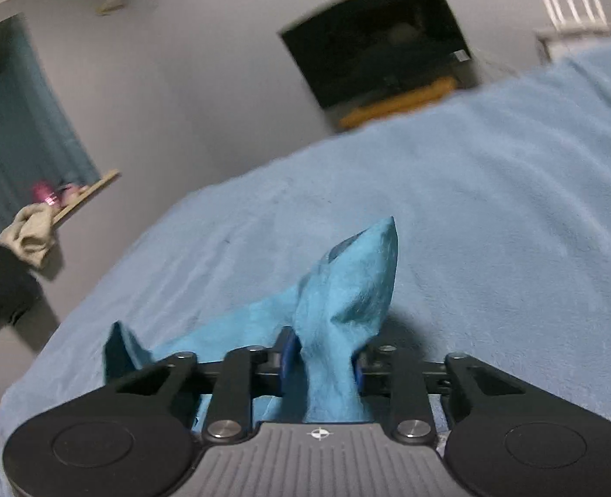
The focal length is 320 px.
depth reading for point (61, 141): 1.51 m.
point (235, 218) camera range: 0.60 m.
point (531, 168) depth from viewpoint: 0.27 m.
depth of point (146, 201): 1.91 m.
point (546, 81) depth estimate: 0.39 m.
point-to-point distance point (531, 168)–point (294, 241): 0.29 m.
